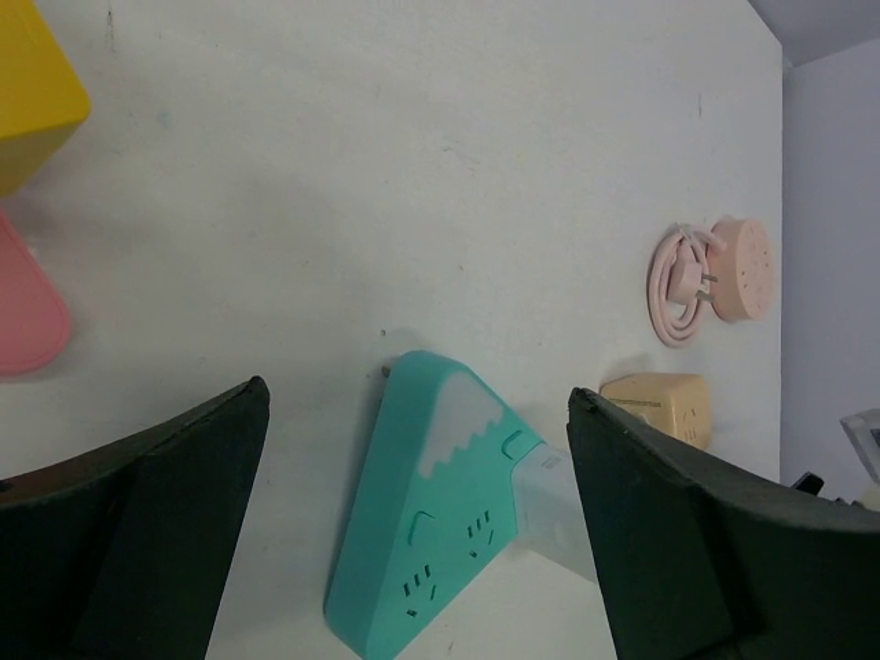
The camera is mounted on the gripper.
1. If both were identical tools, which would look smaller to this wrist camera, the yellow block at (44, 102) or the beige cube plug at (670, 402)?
the beige cube plug
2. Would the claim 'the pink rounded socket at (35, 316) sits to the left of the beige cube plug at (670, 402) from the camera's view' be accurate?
yes
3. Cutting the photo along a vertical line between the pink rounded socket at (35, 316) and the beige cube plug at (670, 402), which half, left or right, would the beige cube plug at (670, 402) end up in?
right
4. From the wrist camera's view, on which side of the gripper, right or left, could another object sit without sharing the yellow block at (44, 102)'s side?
right
